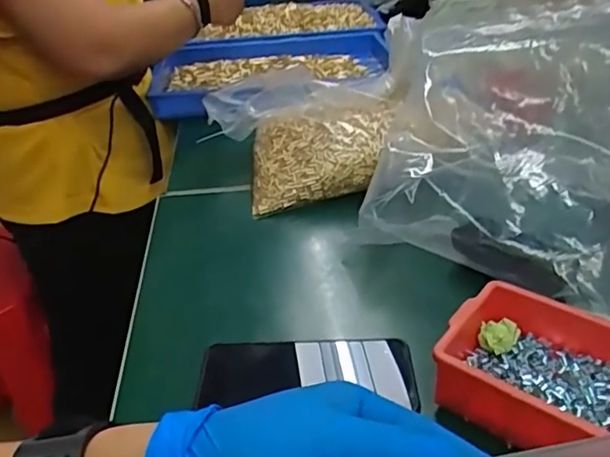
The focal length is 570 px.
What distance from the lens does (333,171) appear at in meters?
0.64

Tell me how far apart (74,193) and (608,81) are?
2.245ft

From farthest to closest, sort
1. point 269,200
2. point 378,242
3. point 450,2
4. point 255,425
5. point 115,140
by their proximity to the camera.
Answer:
point 450,2 > point 115,140 > point 269,200 > point 378,242 > point 255,425

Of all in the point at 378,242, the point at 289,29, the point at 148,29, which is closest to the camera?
the point at 378,242

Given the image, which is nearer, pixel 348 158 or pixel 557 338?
pixel 557 338

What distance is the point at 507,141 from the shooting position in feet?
1.85

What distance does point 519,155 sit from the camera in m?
0.55

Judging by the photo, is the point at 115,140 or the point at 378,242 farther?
the point at 115,140

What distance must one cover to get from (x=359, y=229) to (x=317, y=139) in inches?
5.97

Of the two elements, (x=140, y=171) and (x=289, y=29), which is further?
(x=289, y=29)

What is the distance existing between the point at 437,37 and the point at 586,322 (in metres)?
0.41

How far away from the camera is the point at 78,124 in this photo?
0.79 metres

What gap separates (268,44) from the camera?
1.11m

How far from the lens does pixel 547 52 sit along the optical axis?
1.875ft

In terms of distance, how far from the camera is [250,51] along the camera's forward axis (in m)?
1.11

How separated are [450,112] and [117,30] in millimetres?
419

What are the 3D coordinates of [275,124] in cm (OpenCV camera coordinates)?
(-3.5, -12.4, 67.3)

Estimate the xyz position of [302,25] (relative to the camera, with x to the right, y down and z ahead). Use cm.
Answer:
(-0.6, -41.3, 115.3)

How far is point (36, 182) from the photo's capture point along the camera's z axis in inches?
30.92

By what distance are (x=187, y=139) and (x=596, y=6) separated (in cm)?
53.8

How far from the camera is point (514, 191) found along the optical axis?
516 millimetres

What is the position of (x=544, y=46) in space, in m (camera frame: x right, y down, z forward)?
(0.242, -0.184, 0.573)

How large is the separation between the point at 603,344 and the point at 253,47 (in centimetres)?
89.2
